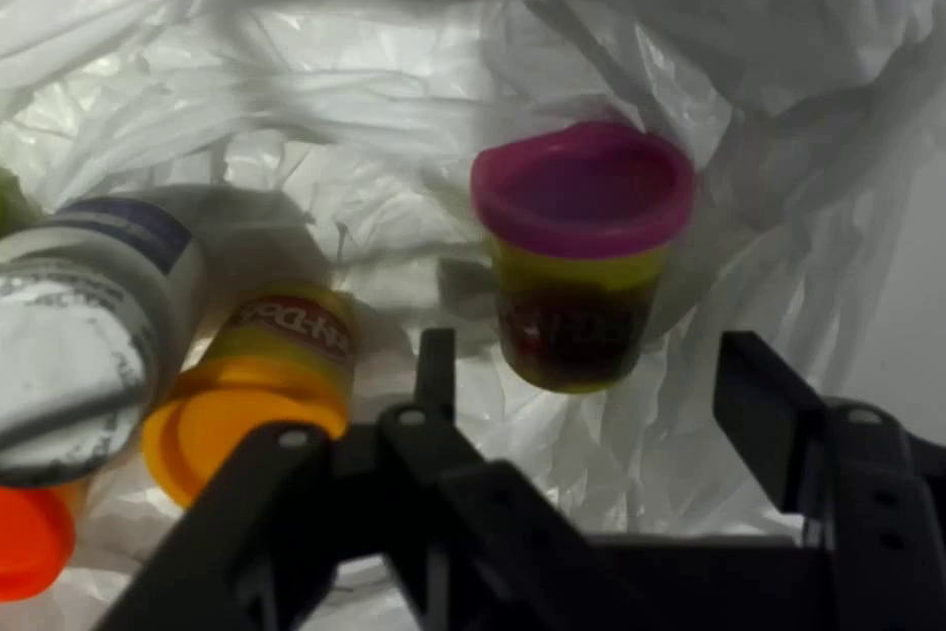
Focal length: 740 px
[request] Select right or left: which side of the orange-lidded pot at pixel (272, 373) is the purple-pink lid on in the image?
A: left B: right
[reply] B
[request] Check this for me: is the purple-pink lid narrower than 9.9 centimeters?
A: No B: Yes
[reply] B
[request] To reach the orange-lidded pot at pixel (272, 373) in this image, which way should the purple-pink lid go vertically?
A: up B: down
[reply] B
